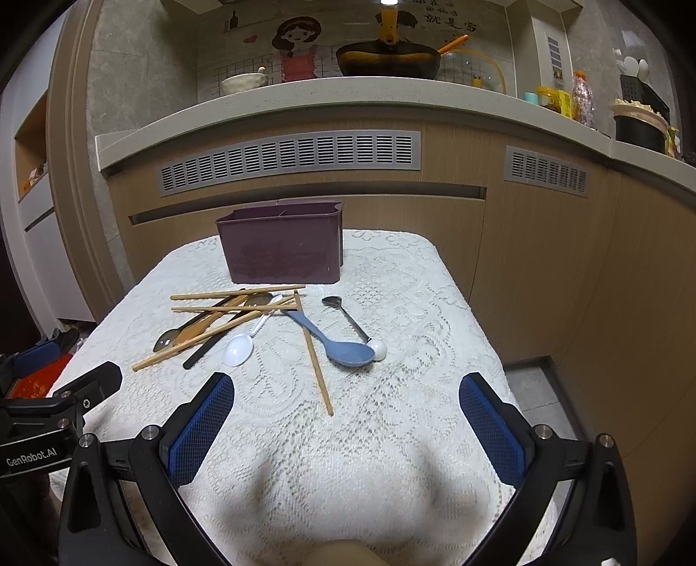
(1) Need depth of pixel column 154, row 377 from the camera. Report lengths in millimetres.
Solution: 239 millimeters.
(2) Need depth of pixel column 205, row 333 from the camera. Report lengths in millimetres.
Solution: 309 millimeters.
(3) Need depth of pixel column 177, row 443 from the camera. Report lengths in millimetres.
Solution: 61 millimeters.
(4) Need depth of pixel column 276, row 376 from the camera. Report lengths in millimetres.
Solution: 251 millimeters.
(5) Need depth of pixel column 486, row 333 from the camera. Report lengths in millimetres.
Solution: 705 millimeters.
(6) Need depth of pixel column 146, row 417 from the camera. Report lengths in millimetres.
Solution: 194 millimeters.
